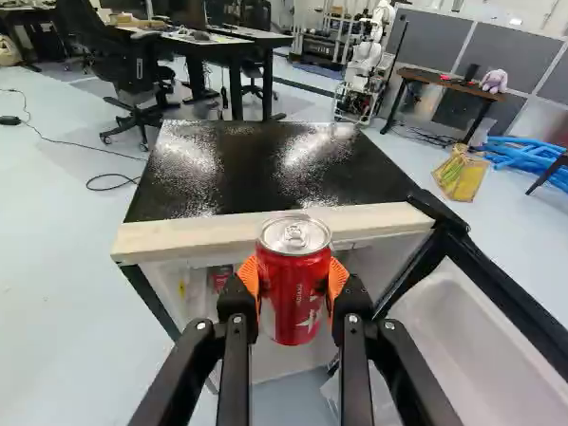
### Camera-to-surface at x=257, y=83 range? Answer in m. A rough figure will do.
3.6 m

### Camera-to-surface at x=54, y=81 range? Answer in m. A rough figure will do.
3.2 m

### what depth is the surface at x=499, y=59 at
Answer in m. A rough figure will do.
2.3 m

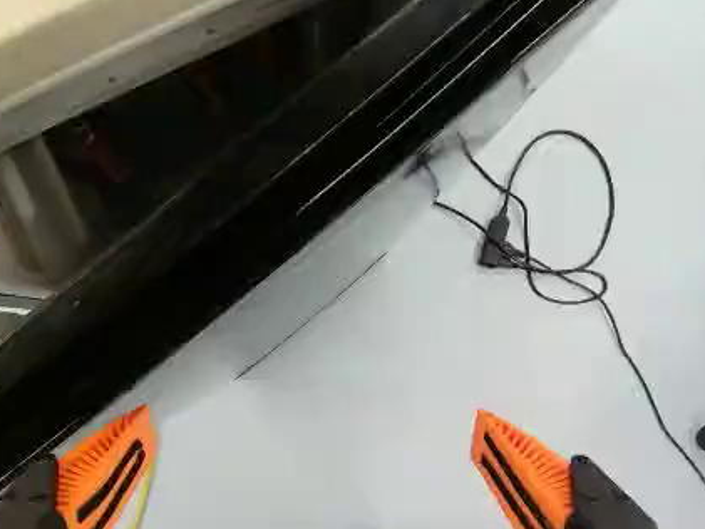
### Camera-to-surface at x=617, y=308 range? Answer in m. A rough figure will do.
1.0 m

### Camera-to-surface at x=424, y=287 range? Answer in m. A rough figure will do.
1.0 m

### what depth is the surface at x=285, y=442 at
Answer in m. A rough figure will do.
0.9 m

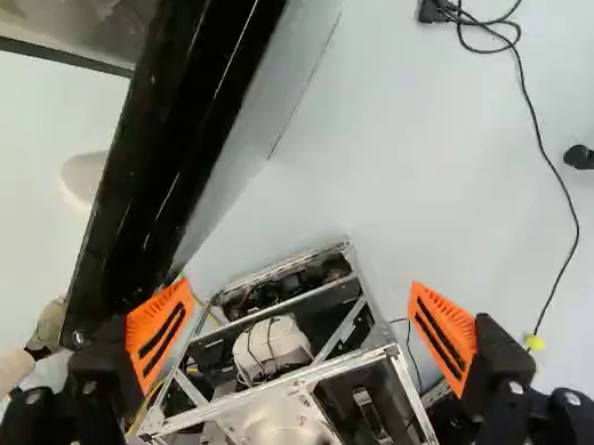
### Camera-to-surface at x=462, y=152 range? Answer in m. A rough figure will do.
0.9 m

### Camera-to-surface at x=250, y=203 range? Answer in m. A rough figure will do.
0.9 m

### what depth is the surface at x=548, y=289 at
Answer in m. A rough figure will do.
1.1 m

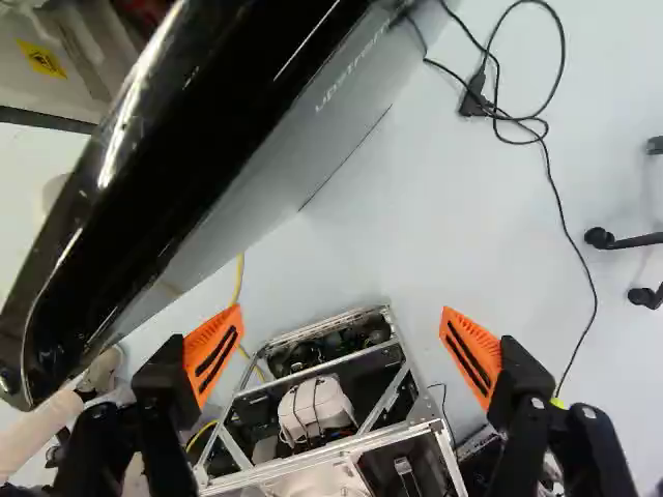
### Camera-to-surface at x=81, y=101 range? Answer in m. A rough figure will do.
0.2 m

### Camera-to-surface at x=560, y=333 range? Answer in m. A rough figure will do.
1.0 m

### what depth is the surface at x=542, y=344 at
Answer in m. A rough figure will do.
1.1 m

